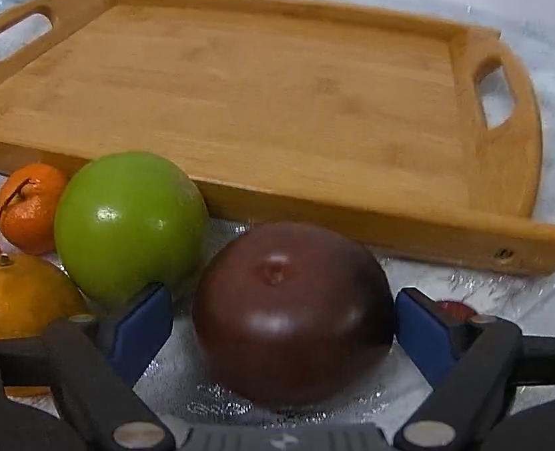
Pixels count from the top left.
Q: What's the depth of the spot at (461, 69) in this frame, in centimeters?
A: 31.5 centimeters or so.
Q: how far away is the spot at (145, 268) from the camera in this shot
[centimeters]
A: 15.6 centimeters.
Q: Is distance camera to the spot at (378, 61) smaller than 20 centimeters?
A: No
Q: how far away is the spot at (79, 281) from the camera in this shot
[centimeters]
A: About 16.2 centimeters.
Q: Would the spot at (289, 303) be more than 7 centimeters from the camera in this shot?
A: Yes
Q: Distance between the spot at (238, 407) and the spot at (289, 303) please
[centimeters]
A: Somewhere around 5.6 centimeters.
